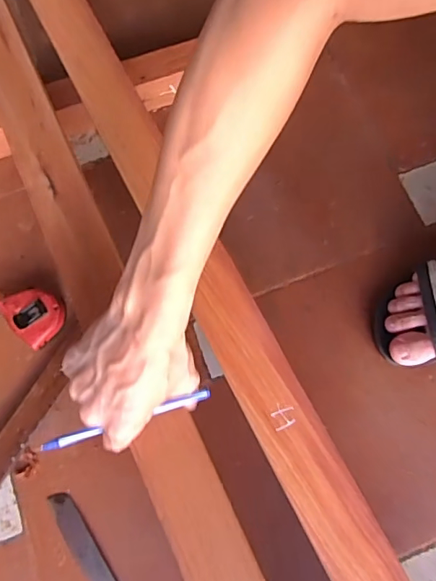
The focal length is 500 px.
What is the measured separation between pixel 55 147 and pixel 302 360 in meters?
0.338

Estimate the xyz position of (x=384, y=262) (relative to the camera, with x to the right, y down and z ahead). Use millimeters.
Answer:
(193, -33, 577)

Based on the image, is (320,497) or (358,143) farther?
(358,143)

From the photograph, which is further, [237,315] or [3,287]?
[3,287]

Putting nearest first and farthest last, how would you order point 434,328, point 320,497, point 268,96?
point 268,96, point 320,497, point 434,328

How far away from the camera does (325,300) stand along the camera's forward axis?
1.846 feet

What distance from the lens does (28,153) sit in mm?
515

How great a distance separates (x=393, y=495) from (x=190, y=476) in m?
0.224

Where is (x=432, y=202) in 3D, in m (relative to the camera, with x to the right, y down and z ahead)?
(0.259, -0.107, 0.600)

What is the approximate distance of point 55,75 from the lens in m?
0.692

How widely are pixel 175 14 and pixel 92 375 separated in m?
0.562

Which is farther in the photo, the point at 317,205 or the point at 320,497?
the point at 317,205

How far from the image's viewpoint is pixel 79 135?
25.14 inches

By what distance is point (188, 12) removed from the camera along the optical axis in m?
0.707

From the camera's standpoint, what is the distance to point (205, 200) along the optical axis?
0.311 m

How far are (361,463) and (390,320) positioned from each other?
6.01 inches

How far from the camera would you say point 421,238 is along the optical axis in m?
0.584

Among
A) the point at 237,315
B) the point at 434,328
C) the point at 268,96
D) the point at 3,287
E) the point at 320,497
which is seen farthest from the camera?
the point at 3,287

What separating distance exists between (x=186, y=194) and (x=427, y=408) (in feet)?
1.231

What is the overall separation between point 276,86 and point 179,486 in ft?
1.024

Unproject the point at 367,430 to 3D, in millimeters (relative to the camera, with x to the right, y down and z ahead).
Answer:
(158, 148, 524)

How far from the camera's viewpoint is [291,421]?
0.428 m

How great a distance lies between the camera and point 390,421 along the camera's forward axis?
52.7cm
